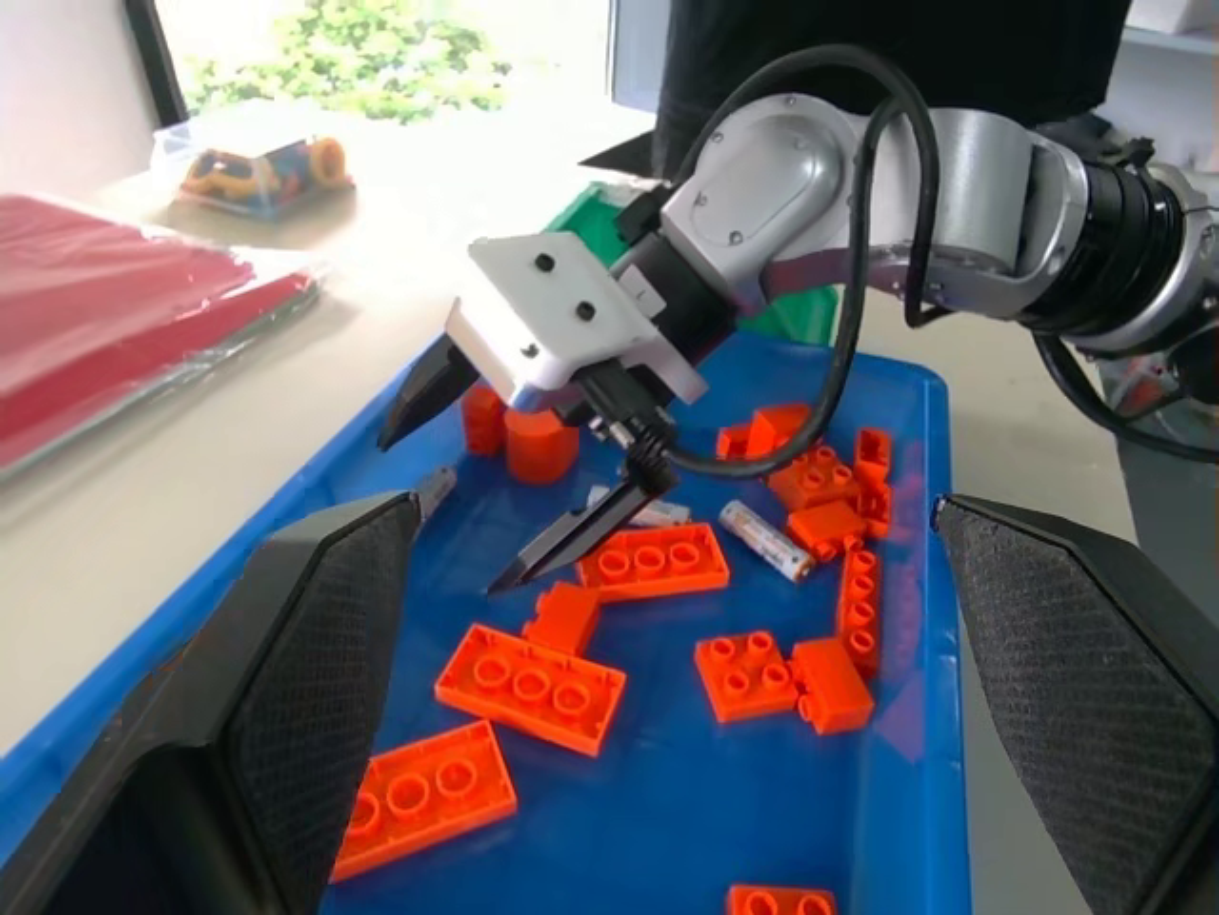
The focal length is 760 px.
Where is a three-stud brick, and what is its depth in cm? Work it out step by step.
Position in the image: (652, 563)
Edges: (580, 571), (720, 554)
Apparent size = √((720 - 580)² + (571 - 554)²) = 141 px
True size ≈ 5.7 cm
Depth = focal length × true size / apparent size = 760 × 5.7 / 141 = 30.7 cm
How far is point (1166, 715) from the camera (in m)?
0.061
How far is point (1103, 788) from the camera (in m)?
0.068
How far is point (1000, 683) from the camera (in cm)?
8.6
